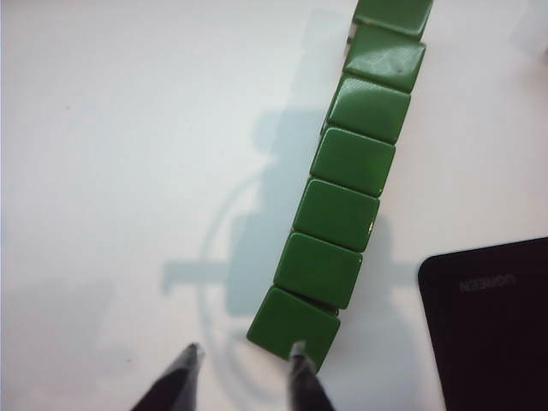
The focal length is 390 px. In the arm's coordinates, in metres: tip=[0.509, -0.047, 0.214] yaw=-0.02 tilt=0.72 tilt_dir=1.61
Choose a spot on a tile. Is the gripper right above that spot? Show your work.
Tile: at (286, 320)
Spot straight below the gripper: (272, 322)
Error right in the picture ~ 0.008 m
Error up in the picture ~ 0.001 m
Picture right, in the arm's axes = (cos(yaw), sin(yaw)) = (cos(-0.02), sin(-0.02)) = (1.000, -0.020)
Picture up, in the arm's axes = (-sin(yaw), cos(yaw)) = (0.020, 1.000)
Move = error right * picture right + error up * picture up = 0.008 * (1.000, -0.020) + 0.001 * (0.020, 1.000) = (0.008, 0.001) m
New position = tip + move = (0.509, -0.047) + (0.008, 0.001) = (0.517, -0.046) m
Distance to move = sqrt(0.008**2 + 0.001**2) = 0.008 m
Lined up (within 0.02 m)? 0.008 < 0.02, so yes
